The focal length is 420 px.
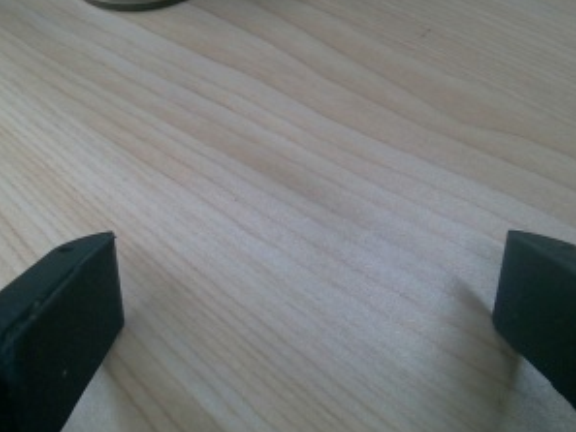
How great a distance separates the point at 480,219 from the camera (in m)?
0.116

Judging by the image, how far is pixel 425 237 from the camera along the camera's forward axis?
0.368 ft

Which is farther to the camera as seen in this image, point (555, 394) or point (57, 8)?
point (57, 8)

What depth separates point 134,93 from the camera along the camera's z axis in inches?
5.23

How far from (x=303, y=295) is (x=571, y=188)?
8.3 centimetres

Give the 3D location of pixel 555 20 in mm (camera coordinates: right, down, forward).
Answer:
(98, -72, 159)

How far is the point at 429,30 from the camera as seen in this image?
15.4cm

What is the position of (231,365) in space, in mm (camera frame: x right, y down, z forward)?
(-13, 33, 94)

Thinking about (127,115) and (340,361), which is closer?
(340,361)

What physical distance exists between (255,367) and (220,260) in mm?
27

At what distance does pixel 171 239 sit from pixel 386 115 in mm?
76

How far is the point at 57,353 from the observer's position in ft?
0.199

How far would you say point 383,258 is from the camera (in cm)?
10.8

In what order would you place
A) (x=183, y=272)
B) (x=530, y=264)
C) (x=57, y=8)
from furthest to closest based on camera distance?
(x=57, y=8)
(x=183, y=272)
(x=530, y=264)

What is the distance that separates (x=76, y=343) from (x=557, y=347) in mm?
79

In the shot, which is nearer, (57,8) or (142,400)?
(142,400)

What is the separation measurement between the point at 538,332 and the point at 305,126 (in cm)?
8.1

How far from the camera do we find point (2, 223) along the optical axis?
0.355ft

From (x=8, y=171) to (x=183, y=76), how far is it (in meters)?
0.060

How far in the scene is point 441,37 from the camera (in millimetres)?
152

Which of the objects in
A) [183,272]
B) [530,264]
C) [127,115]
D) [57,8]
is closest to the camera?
[530,264]

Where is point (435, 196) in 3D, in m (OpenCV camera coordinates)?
(0.041, -0.005, 0.119)

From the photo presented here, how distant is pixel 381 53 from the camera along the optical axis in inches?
5.78
